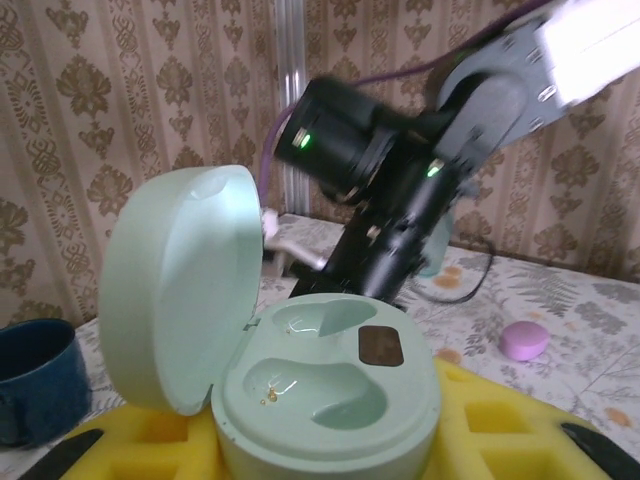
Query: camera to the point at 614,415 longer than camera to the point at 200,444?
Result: yes
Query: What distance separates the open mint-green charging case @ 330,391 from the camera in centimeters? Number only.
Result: 6.7
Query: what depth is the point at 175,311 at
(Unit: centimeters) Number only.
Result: 6.7
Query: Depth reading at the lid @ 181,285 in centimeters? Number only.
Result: 7.0
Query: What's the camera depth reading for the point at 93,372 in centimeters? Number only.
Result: 43.8
